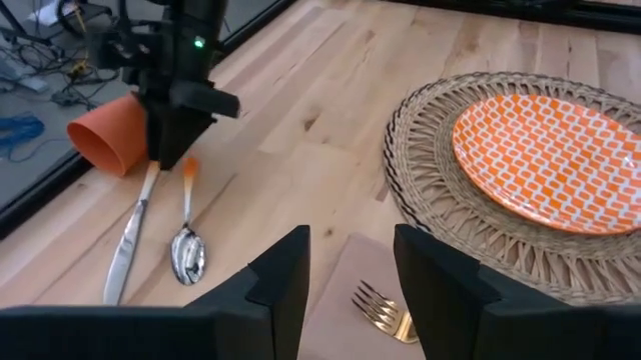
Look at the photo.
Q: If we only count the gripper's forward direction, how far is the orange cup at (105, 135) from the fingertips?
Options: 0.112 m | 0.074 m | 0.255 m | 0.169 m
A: 0.255 m
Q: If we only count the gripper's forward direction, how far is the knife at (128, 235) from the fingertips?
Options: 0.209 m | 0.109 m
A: 0.209 m
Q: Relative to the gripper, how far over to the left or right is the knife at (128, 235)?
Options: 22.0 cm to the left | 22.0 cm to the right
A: 22.0 cm to the left
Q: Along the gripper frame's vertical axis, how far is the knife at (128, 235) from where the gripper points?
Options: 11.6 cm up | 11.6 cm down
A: 11.6 cm down
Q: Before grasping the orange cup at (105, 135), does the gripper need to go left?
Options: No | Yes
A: Yes
